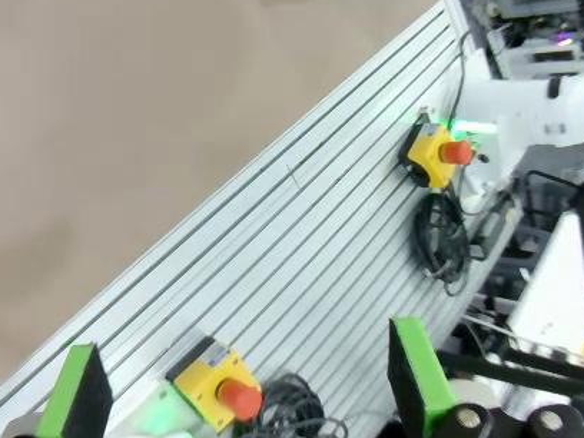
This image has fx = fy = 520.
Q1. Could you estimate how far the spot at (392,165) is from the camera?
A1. Estimated at 0.806 meters.

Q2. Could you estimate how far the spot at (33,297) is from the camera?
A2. Estimated at 0.338 meters.

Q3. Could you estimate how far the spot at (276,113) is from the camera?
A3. Estimated at 0.468 meters.

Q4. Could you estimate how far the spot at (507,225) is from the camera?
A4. Estimated at 1.058 meters.

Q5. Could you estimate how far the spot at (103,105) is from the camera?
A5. Estimated at 0.358 meters.

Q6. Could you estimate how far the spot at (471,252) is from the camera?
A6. Estimated at 0.961 meters.

